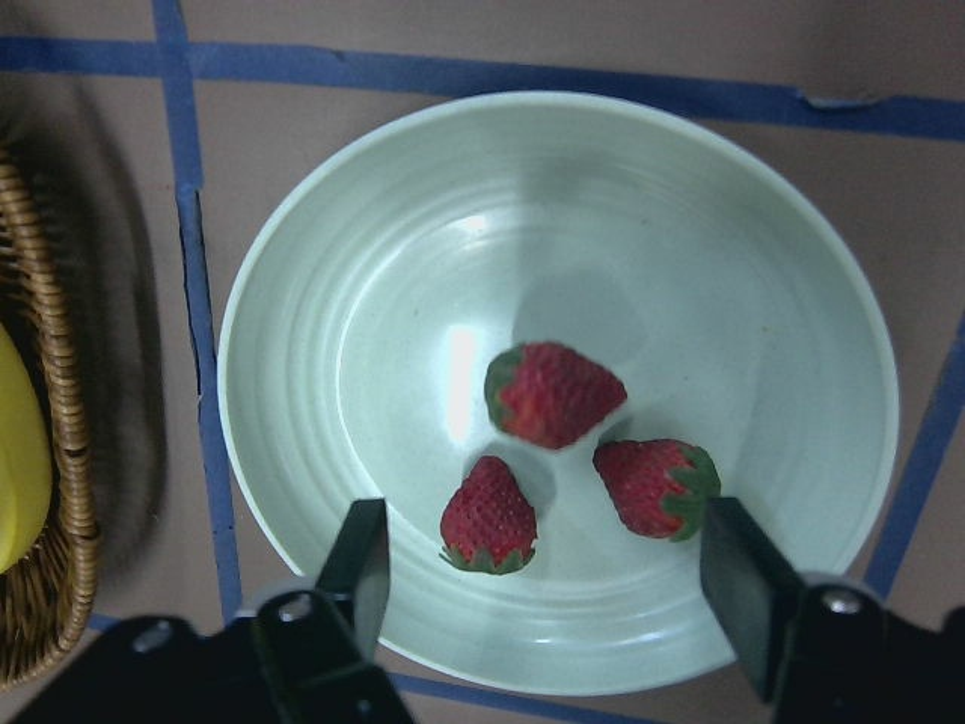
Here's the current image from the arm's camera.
The estimated width of the plate is 7.5 inches.
The strawberry at <548, 392> has a width of 1.4 inches.
Looking through the camera, the strawberry at <548, 392> is about 7.8 inches away.
